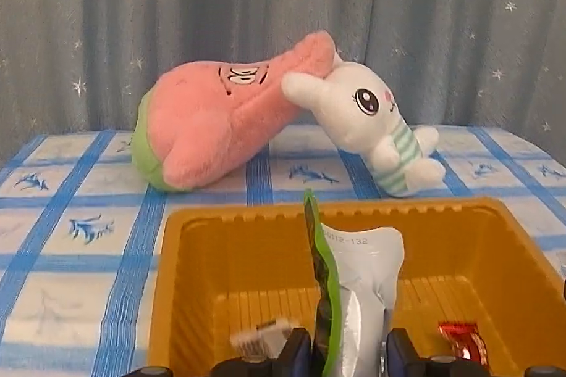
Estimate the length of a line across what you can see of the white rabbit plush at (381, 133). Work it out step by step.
Physical size ≈ 15.5 cm
Edge pixels: (323, 78), (436, 185)
Size in the image = √((436 - 323)² + (185 - 78)²) = 156 px
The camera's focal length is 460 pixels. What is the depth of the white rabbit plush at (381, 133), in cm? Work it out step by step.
Distance = focal length · physical size / size in the image = 460 · 15.5 / 156 = 45.7 cm
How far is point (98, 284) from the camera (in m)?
0.339
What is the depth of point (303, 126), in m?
0.659
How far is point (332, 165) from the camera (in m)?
0.560
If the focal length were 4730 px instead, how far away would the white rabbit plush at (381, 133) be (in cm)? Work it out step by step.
Distance = focal length · physical size / size in the image = 4730 · 15.5 / 156 = 470.0 cm
